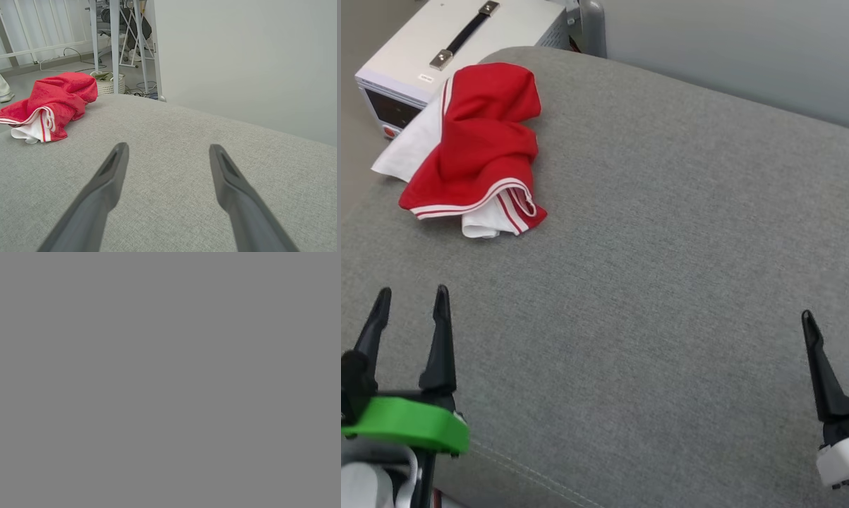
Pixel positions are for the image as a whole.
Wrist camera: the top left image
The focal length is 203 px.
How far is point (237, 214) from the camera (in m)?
0.073
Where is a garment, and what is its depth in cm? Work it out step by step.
Location: (48, 100)
Opposite edges: (15, 137), (92, 76)
Apparent size = √((92 − 15)² + (137 − 76)²) = 98 px
Actual size ≈ 20.9 cm
Distance from the camera = focal length × actual size ÷ apparent size = 203 × 20.9 ÷ 98 = 43.3 cm
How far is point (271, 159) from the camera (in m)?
0.282
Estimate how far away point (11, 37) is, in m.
2.393
